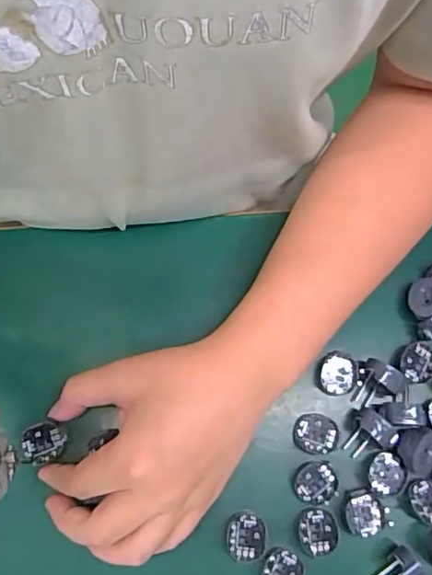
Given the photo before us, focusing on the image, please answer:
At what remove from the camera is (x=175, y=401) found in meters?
0.319

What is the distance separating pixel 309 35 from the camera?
24.1cm

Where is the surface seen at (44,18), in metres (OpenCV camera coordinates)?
(-0.068, -0.106, 0.219)

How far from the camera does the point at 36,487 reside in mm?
353

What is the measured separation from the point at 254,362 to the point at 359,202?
0.379 ft

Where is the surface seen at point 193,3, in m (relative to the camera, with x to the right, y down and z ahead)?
(-0.009, -0.113, 0.219)

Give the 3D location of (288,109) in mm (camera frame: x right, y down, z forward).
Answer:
(37, -92, 284)

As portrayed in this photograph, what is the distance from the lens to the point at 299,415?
0.376m

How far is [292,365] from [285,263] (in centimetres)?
6.3

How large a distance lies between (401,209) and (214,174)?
0.387 ft

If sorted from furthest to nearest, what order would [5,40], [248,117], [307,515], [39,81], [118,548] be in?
[307,515]
[118,548]
[248,117]
[39,81]
[5,40]

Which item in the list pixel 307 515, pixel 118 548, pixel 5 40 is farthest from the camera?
pixel 307 515

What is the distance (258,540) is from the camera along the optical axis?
0.346m

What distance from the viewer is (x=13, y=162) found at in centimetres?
30.0

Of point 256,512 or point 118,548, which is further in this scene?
point 256,512

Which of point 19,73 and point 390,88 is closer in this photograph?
point 19,73

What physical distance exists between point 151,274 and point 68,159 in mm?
110

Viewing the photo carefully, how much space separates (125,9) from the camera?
0.735ft

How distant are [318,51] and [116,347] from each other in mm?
220

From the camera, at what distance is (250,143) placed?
317 mm

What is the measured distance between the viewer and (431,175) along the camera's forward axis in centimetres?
34.7

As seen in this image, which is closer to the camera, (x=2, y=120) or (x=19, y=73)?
(x=19, y=73)

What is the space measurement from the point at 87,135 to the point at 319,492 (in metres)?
0.258
